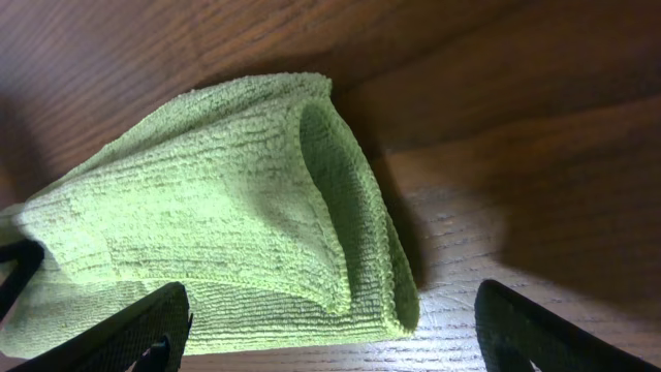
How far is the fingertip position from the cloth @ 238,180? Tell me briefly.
2.0 inches from the fingertips.

